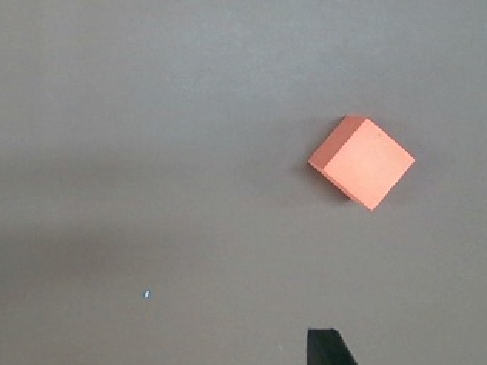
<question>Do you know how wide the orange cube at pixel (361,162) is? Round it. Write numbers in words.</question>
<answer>seven centimetres</answer>
